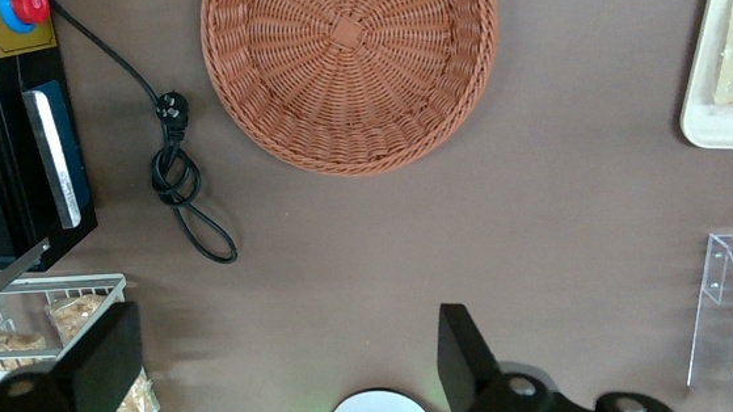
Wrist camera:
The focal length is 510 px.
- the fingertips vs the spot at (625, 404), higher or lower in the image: Higher
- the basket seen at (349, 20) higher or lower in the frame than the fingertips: Higher
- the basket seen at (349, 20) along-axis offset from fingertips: 0.397 meters
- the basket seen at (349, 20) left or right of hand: Right
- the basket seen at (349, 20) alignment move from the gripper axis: Right: 0.033 meters, up: 0.123 meters
